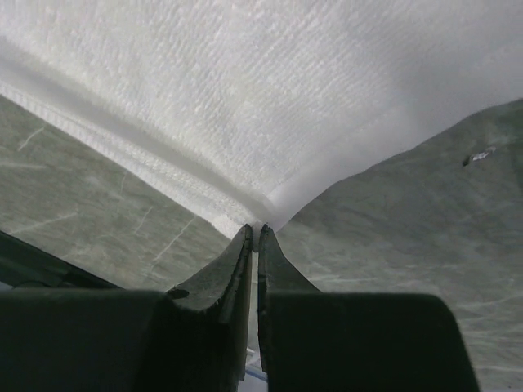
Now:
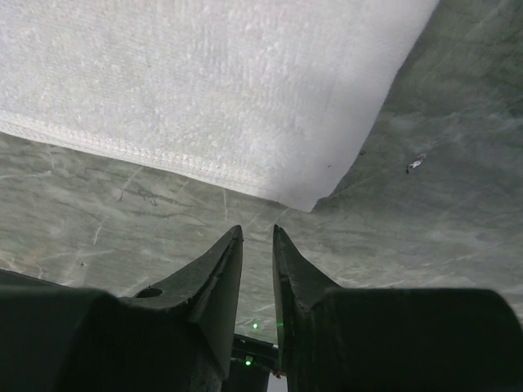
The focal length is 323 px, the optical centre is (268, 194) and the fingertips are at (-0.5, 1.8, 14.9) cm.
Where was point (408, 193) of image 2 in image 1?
[448, 187]
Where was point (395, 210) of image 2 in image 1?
[424, 201]
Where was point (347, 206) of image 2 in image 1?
[378, 184]
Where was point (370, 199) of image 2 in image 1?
[407, 183]
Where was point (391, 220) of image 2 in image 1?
[411, 212]
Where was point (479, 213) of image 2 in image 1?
[496, 225]
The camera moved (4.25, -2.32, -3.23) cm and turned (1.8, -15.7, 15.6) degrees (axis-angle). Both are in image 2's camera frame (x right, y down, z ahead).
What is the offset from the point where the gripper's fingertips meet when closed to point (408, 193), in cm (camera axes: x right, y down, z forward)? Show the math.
Match in image 1: (448, 187)
Lens distortion: small
Corrected for the turn = (448, 187) rotated by (-1.8, 15.7, -15.6) degrees = (577, 124)
Parallax in x = 577 - 408 = 169 px
Pixels from centre = 577 - 268 = 309 px
Depth = (focal length · move right - pixels from centre · move ahead) / parallax = (323 · 4.25 - 309 · (-3.23)) / 169 = (1372.75 - (-998.07)) / 169 = 2370.82 / 169 = 14.0 cm
Right of the camera = (x - centre x) · depth / focal length = (408 - 268) · 14.0 / 323 = 6.1 cm
Down from the camera = (y - centre y) · depth / focal length = (193 - 194) · 14.0 / 323 = 0.0 cm
Offset = (right, down, depth) - fingertips = (6.1, 0.0, 14.0) - (-0.5, 1.8, 14.9) = (6.6, -1.8, -0.9) cm
Between the fingers? no
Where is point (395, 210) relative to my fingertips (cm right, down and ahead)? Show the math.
Match in image 1: (424, 201)
Lens distortion: small
Corrected for the turn = (424, 201) rotated by (-1.8, 15.7, -15.6) degrees = (549, 149)
Parallax in x = 549 - 395 = 154 px
Pixels from centre = 549 - 268 = 281 px
Depth = (focal length · move right - pixels from centre · move ahead) / parallax = (323 · 4.25 - 281 · (-3.23)) / 154 = (1372.75 - (-907.63)) / 154 = 2280.38 / 154 = 14.8 cm
Right of the camera = (x - centre x) · depth / focal length = (395 - 268) · 14.8 / 323 = 5.8 cm
Down from the camera = (y - centre y) · depth / focal length = (210 - 194) · 14.8 / 323 = 0.7 cm
Offset = (right, down, depth) - fingertips = (5.8, 0.7, 14.8) - (-0.5, 1.8, 14.9) = (6.3, -1.1, -0.1) cm
Between the fingers? no
